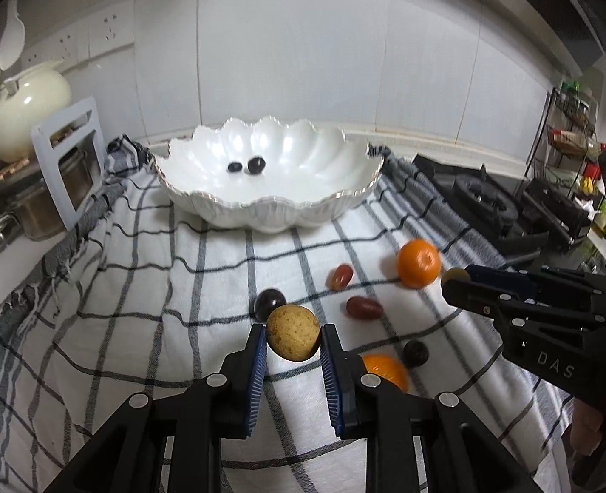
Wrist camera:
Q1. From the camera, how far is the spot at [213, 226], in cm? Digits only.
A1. 28.8

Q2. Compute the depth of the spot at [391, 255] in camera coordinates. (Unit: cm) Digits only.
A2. 27.7

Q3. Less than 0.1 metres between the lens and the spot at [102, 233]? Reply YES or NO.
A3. NO.

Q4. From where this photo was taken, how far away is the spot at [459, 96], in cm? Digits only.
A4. 46.6

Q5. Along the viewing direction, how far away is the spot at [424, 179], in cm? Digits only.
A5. 33.5

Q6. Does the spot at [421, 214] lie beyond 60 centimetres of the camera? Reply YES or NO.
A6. NO.

